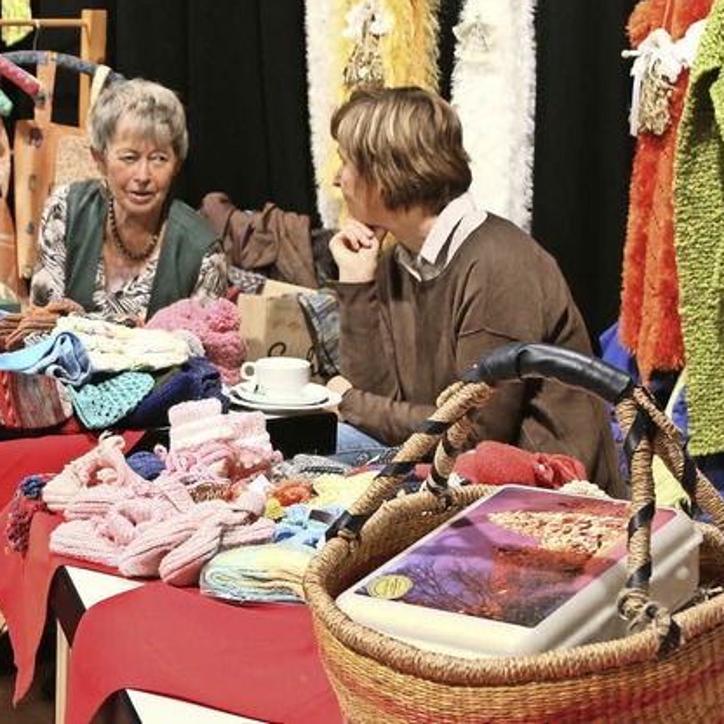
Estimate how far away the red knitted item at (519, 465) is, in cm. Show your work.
Edge pixels: (455, 461), (587, 473)
Physical span ≈ 16.9 cm
Span in the image = √((587 − 455)² + (473 − 461)²) = 133 px
Focal length ≈ 1350 px
Depth = focal length × physical span ÷ span in the image = 1350 × 16.9 ÷ 133 = 171.5 cm
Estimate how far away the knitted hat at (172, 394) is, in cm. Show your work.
Edge pixels: (119, 423), (222, 390)
Physical span ≈ 19.0 cm
Span in the image = √((222 − 119)² + (423 − 390)²) = 108 px
Depth = focal length × physical span ÷ span in the image = 1350 × 19.0 ÷ 108 = 237.5 cm
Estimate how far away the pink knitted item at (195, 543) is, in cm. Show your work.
Edge pixels: (117, 569), (264, 496)
Physical span ≈ 19.8 cm
Span in the image = √((264 − 117)² + (569 − 496)²) = 164 px
Depth = focal length × physical span ÷ span in the image = 1350 × 19.8 ÷ 164 = 163.0 cm
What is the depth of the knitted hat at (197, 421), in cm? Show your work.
Edge pixels: (168, 447), (233, 431)
Physical span ≈ 10.1 cm
Span in the image = √((233 − 168)² + (447 − 431)²) = 67 px
Depth = focal length × physical span ÷ span in the image = 1350 × 10.1 ÷ 67 = 203.5 cm
